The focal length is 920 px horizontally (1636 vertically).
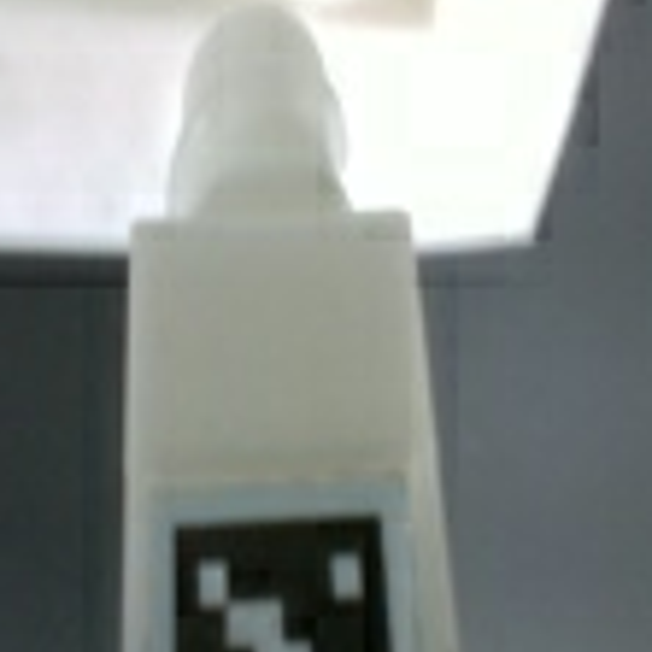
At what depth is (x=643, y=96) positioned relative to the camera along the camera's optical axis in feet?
0.663

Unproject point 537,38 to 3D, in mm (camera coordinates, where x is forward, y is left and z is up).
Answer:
(153, -33, 25)

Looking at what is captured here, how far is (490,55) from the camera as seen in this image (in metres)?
0.152

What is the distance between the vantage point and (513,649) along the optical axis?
0.283 meters

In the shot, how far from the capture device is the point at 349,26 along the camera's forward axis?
0.478ft

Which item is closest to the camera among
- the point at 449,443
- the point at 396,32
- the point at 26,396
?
the point at 396,32

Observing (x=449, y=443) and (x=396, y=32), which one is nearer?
(x=396, y=32)

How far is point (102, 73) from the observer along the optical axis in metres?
0.140

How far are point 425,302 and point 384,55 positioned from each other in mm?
71

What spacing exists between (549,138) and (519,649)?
143 millimetres

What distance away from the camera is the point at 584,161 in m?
0.207

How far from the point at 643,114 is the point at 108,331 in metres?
0.116

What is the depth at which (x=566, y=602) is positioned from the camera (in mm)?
277

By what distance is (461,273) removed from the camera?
213mm

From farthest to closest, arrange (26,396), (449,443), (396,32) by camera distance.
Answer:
(449,443) > (26,396) > (396,32)

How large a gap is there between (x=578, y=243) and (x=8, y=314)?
0.126 m

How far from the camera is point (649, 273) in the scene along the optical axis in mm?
225

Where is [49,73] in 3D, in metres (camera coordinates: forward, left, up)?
(0.138, 0.042, 0.022)

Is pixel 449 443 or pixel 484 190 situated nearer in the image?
pixel 484 190

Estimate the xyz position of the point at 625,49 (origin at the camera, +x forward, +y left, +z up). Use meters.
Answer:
(0.196, -0.060, 0.031)

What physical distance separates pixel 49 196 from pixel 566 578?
177 millimetres
